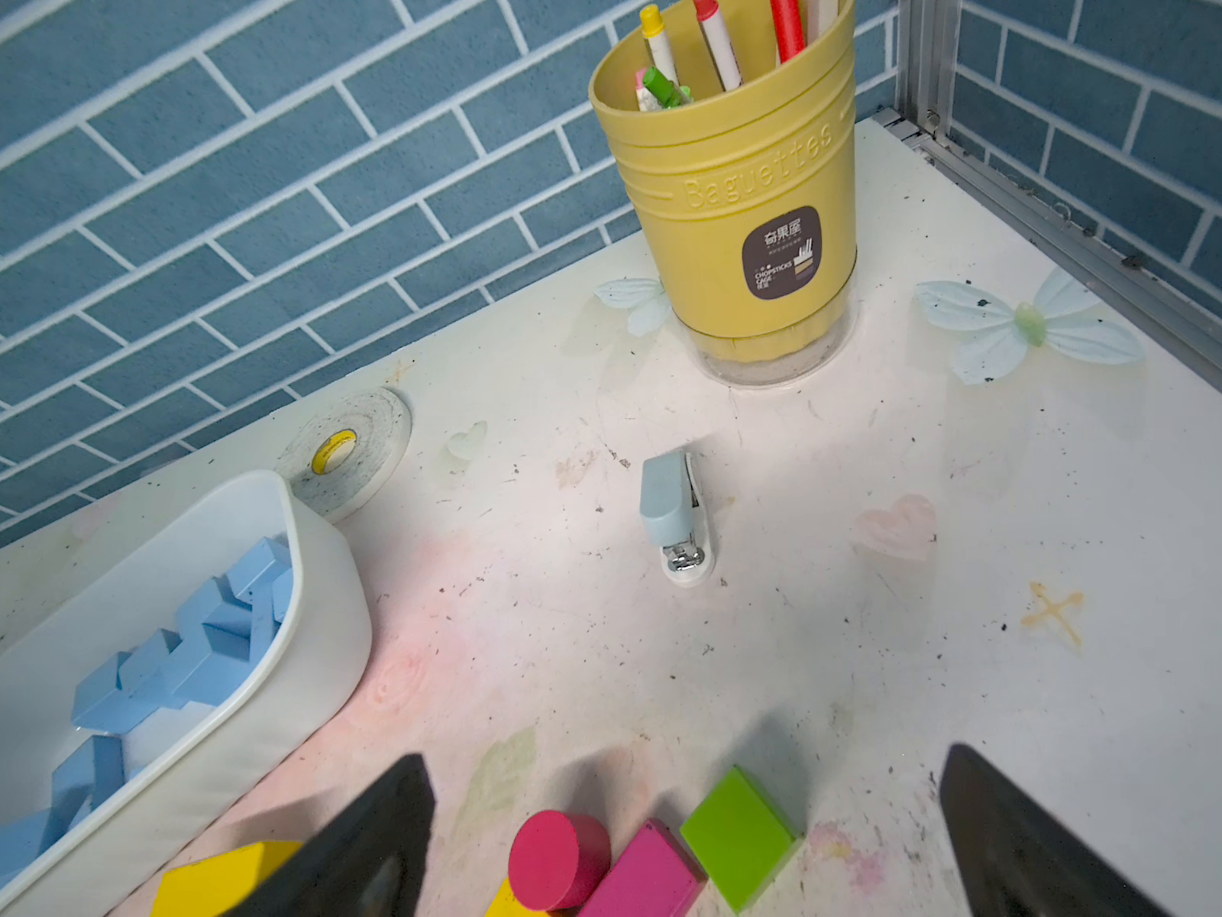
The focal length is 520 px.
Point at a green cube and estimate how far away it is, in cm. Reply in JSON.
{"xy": [739, 835], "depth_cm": 18.1}
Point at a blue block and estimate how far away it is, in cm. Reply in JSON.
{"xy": [205, 666], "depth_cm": 31.0}
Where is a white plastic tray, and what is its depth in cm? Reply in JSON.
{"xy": [317, 663], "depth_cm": 26.9}
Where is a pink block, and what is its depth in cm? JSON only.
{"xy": [653, 883], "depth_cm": 19.3}
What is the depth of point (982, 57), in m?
0.409
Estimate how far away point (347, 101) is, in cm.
37.1
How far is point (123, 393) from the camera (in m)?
0.483
